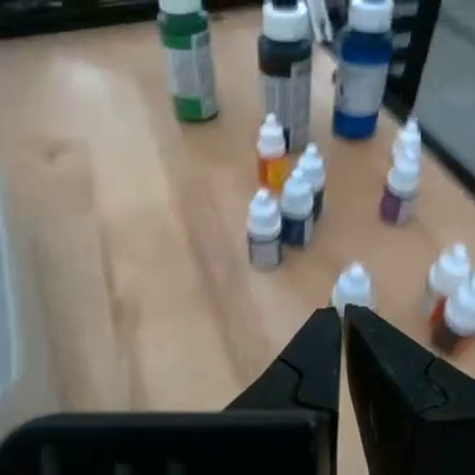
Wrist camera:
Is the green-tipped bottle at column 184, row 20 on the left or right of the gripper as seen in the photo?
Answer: left
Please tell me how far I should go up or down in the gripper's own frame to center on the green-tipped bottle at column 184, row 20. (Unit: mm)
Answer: 96 mm up
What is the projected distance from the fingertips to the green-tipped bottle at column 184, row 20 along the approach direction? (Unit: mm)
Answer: 211 mm
